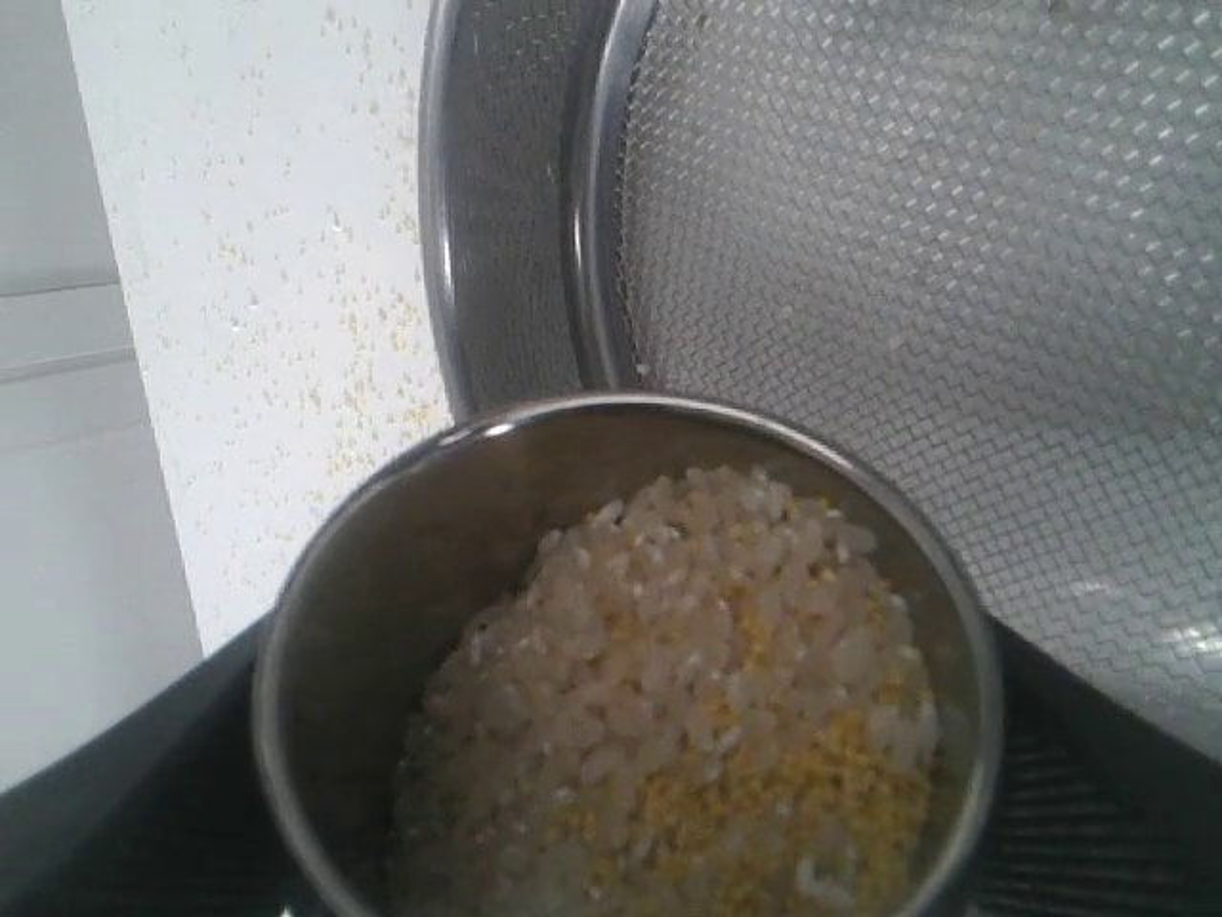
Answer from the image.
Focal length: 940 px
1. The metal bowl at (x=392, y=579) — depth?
Maybe 10.2 cm.
